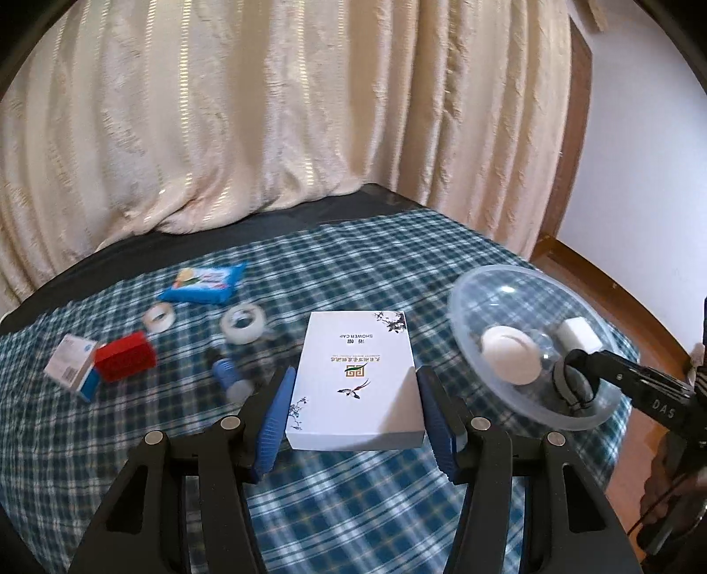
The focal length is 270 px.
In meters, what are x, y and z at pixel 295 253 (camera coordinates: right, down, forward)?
(-0.081, -0.063, 0.365)

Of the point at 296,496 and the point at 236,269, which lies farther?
the point at 236,269

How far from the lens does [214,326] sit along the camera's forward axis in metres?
0.251

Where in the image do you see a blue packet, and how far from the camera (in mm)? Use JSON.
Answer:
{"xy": [203, 283], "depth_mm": 272}

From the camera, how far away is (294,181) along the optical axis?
0.480m

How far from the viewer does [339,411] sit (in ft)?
0.340

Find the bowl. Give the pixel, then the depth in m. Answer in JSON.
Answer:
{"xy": [486, 283], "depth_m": 0.303}

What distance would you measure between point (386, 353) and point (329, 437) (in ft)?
0.168

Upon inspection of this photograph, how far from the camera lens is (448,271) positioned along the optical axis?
0.350 metres

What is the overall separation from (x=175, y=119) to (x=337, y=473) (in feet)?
1.732

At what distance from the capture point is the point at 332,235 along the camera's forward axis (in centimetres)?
40.8

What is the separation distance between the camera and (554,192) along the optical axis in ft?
5.037

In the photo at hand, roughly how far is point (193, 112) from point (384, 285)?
428 mm

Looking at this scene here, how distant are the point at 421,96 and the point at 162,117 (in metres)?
0.547

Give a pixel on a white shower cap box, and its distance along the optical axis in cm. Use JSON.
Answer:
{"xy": [356, 375], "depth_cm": 11.9}

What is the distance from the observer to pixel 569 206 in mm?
1781

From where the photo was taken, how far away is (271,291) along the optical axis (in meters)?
0.300

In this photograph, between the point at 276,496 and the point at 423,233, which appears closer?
the point at 276,496

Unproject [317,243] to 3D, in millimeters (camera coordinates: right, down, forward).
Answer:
(-54, -80, 388)

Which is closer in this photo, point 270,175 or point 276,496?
point 276,496

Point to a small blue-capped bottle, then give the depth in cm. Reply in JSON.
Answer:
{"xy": [230, 375], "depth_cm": 18.9}

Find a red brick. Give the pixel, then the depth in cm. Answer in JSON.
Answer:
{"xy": [126, 356], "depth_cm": 18.0}
